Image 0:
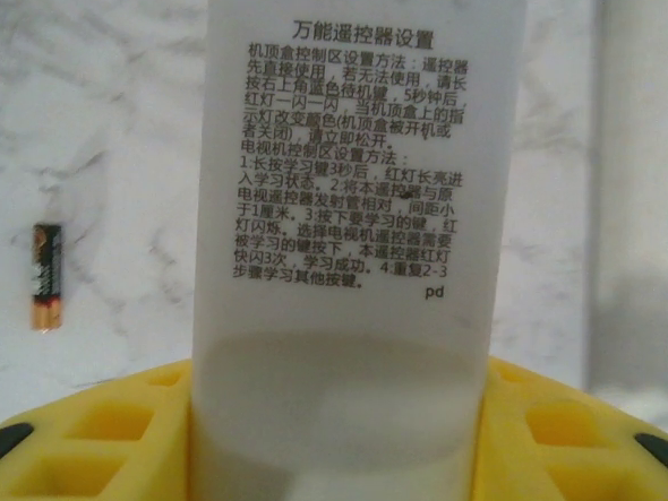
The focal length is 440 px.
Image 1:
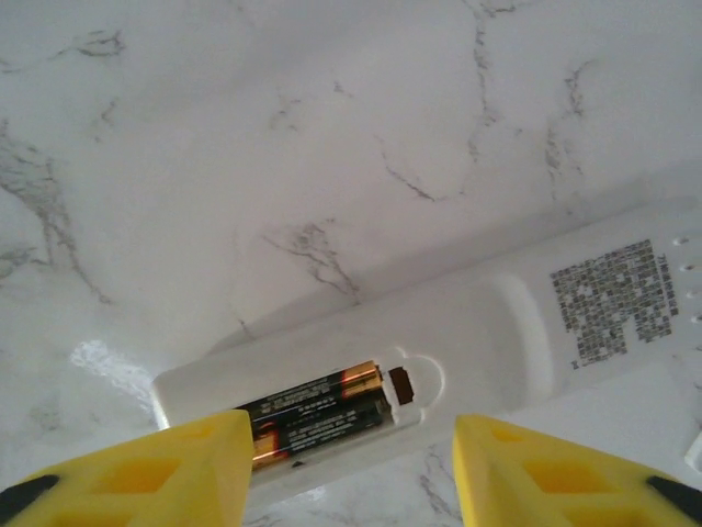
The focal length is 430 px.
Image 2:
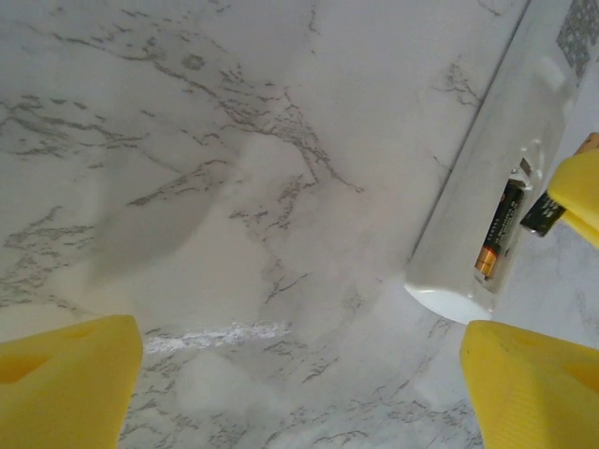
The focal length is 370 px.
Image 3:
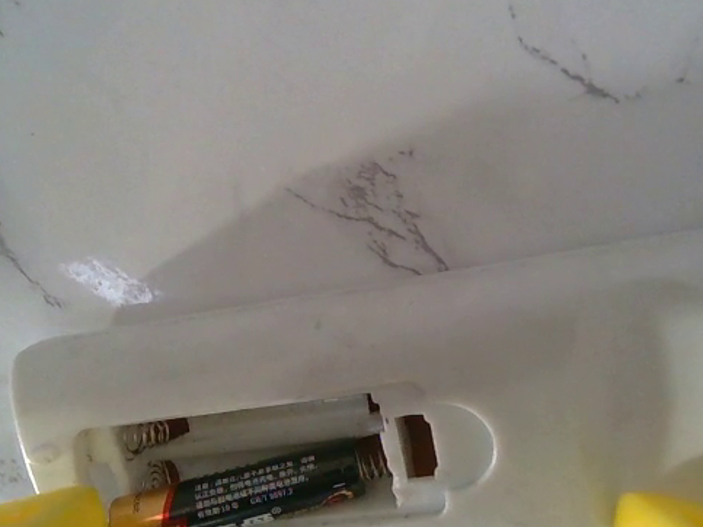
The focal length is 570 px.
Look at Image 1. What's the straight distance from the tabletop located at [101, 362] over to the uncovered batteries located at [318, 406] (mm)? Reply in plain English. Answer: The real-world distance between the tabletop located at [101, 362] and the uncovered batteries located at [318, 406] is approximately 73 millimetres.
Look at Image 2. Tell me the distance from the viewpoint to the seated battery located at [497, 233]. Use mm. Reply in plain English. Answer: The camera sees the seated battery located at [497, 233] at a depth of 154 millimetres.
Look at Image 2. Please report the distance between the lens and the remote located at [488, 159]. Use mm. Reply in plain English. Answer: The distance from the camera to the remote located at [488, 159] is 152 millimetres.
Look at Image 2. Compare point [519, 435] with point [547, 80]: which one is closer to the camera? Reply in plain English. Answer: Of point [519, 435] and point [547, 80], nearest the camera position is point [519, 435].
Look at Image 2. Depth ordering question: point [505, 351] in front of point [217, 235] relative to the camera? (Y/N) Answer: Y
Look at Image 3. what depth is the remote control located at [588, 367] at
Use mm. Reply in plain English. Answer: The range from the camera to the remote control located at [588, 367] is 84 millimetres.
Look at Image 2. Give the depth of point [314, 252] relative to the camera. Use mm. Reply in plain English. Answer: Point [314, 252] appears at a camera distance of 130 millimetres.
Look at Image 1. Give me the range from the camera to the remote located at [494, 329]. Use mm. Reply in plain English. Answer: The range from the camera to the remote located at [494, 329] is 129 millimetres.
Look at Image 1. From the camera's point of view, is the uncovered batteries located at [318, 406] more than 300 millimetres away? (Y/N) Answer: N
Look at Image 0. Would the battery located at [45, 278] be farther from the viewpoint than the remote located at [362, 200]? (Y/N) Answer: Y
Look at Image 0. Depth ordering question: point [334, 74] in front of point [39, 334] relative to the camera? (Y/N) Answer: Y
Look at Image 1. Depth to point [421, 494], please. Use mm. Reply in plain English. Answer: Point [421, 494] has a depth from the camera of 154 millimetres.
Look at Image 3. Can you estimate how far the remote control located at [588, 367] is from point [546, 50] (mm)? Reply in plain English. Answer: The segment joining point [546, 50] and the remote control located at [588, 367] has a length of 51 millimetres.
